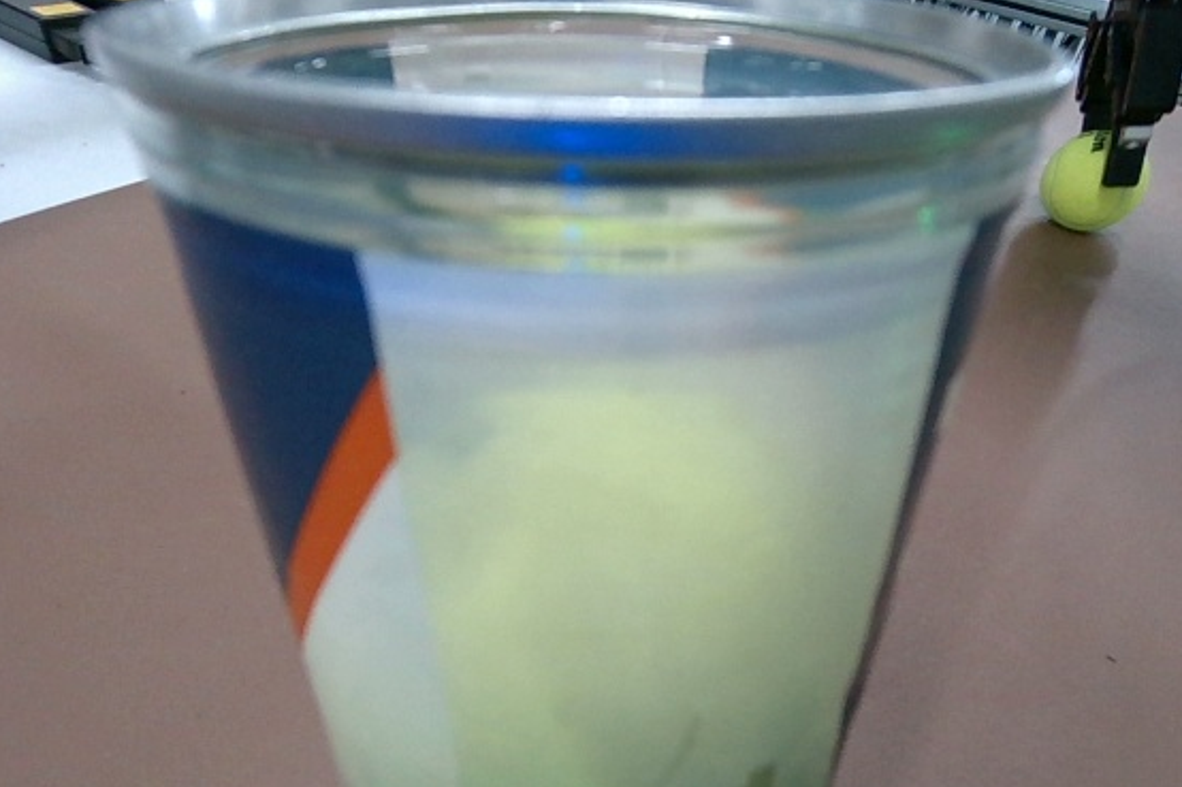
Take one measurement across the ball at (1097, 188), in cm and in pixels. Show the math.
Real span ~ 6.5 cm
Endpoints: (1059, 150), (1125, 216)
Span in pixels = sqrt((1125 - 1059)**2 + (216 - 150)**2) = 93 px
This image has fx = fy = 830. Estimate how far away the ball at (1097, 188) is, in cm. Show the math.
Distance from the camera = focal length * real span / span in pixels = 830 * 6.5 / 93 = 58.0 cm
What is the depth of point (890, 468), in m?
0.09
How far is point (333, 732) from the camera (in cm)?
10.9
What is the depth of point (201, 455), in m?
0.32
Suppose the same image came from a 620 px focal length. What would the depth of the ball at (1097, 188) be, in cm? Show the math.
Distance from the camera = focal length * real span / span in pixels = 620 * 6.5 / 93 = 43.3 cm
